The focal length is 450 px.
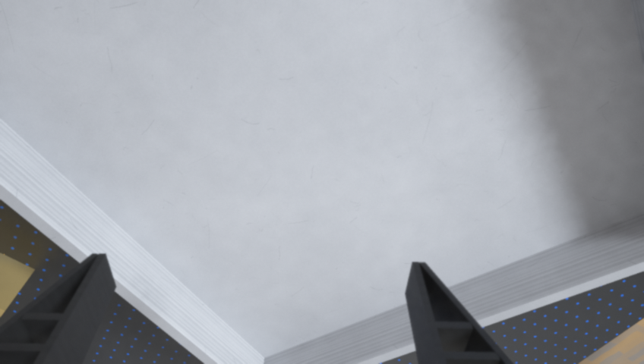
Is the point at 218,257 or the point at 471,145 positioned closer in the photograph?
the point at 471,145

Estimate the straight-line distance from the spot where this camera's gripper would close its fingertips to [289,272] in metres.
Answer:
0.139

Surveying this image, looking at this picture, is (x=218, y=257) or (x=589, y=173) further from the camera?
(x=218, y=257)

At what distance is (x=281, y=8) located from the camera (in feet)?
0.550

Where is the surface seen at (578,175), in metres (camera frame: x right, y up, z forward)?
(0.120, 0.003, 0.211)

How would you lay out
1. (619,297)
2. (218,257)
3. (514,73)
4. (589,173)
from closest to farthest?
(514,73) → (589,173) → (218,257) → (619,297)

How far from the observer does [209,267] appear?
0.243 meters

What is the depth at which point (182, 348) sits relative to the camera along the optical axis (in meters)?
0.287

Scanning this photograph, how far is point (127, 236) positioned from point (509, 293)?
0.197 meters

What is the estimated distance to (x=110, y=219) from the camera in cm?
22.3

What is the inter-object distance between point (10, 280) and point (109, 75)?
13.2 centimetres

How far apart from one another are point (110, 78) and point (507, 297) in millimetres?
211

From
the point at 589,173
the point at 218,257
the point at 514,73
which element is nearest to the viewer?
the point at 514,73

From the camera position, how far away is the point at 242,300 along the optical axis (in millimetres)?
257

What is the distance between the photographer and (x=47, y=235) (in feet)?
0.636

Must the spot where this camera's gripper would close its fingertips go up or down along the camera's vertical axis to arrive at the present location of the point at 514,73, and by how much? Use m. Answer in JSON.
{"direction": "up", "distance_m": 0.066}

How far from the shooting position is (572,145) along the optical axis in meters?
0.202

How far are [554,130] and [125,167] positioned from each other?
0.194 metres

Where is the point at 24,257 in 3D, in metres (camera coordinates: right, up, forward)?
(-0.161, -0.041, 0.242)

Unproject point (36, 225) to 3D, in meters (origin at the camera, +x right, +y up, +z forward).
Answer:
(-0.121, -0.018, 0.191)

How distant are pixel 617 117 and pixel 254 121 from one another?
156mm

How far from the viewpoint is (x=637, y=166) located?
8.20 inches

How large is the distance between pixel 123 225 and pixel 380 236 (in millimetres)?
130

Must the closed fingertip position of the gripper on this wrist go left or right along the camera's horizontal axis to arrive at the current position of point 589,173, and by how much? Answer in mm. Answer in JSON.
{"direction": "right", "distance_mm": 140}

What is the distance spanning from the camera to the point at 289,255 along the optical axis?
0.238m

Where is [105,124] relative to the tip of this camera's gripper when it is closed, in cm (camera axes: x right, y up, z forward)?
(-7.9, 4.7, 8.5)
